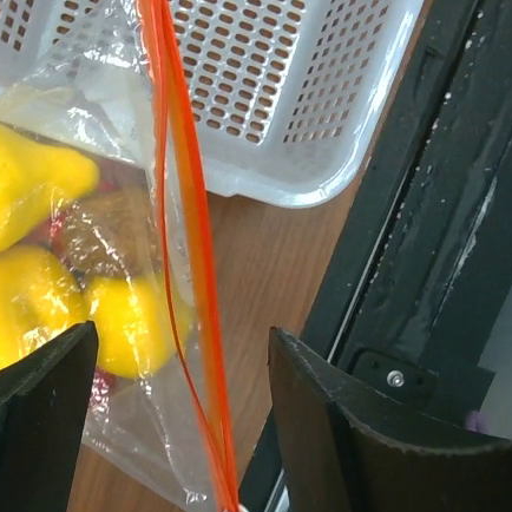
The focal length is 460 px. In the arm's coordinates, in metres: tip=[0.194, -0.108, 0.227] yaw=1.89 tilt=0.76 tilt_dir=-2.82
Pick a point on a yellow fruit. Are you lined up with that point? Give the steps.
Yellow fruit: at (0, 304)
Spot straight below the gripper: (191, 267)
Error right in the image ~ -0.094 m
Error up in the image ~ -0.006 m
Image right, in the arm's axes = (cos(yaw), sin(yaw)) = (cos(1.89), sin(1.89)) = (-0.314, 0.949)
Image up, in the arm's axes = (-sin(yaw), cos(yaw)) = (-0.949, -0.314)
Move = error right * image right + error up * image up = -0.094 * (-0.314, 0.949) + (-0.006) * (-0.949, -0.314) = (0.035, -0.087) m
Goal = tip + move = (0.194, -0.108) + (0.035, -0.087) = (0.229, -0.195) m
Length of the move = sqrt(0.035**2 + (-0.087)**2) = 0.094 m
Lined up (within 0.02 m)? 0.094 >= 0.02, so no
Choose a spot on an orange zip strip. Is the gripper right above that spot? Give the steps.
Orange zip strip: at (152, 1)
Spot straight below the gripper: (191, 267)
Error right in the image ~ -0.011 m
Error up in the image ~ 0.116 m
Image right, in the arm's axes = (cos(yaw), sin(yaw)) = (cos(1.89), sin(1.89)) = (-0.314, 0.949)
Image up, in the arm's axes = (-sin(yaw), cos(yaw)) = (-0.949, -0.314)
Move = error right * image right + error up * image up = -0.011 * (-0.314, 0.949) + 0.116 * (-0.949, -0.314) = (-0.107, -0.047) m
Goal = tip + move = (0.194, -0.108) + (-0.107, -0.047) = (0.087, -0.155) m
Length of the move = sqrt((-0.107)**2 + (-0.047)**2) = 0.117 m
Lined up (within 0.02 m)? 0.117 >= 0.02, so no
